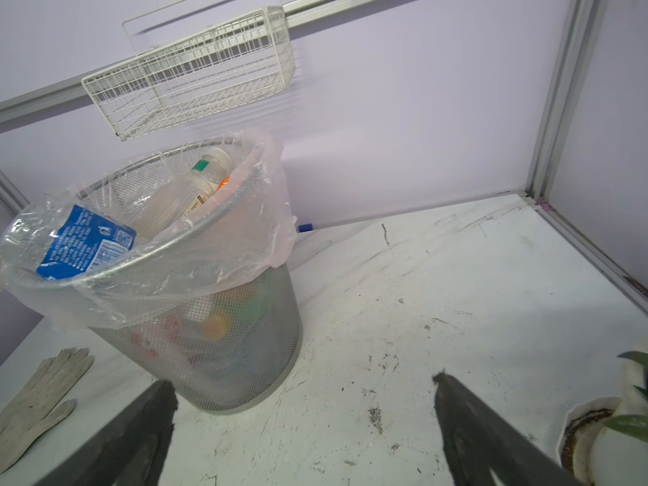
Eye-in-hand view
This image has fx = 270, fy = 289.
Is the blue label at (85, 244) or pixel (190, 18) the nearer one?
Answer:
The blue label at (85, 244).
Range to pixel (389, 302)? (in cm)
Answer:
46.2 centimetres.
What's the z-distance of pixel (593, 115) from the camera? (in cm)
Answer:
47.7 centimetres.
